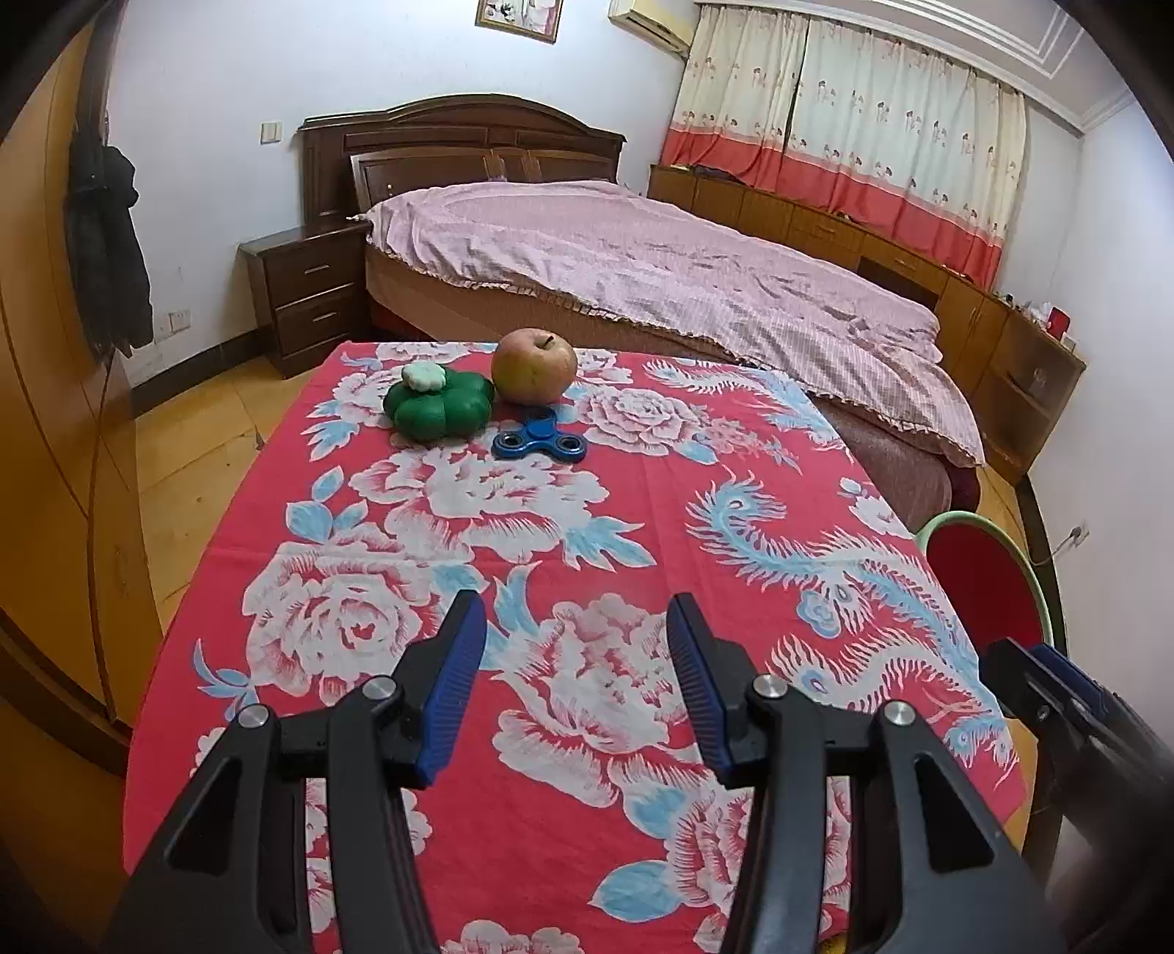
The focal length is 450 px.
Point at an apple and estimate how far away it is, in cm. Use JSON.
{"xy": [536, 365], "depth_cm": 35.9}
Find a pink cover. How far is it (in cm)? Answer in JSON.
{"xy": [874, 369], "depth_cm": 71.9}
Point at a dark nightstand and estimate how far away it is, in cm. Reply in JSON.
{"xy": [307, 286], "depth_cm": 127.5}
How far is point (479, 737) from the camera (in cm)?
18.9
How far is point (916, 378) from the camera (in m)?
0.686
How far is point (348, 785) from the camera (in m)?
0.051
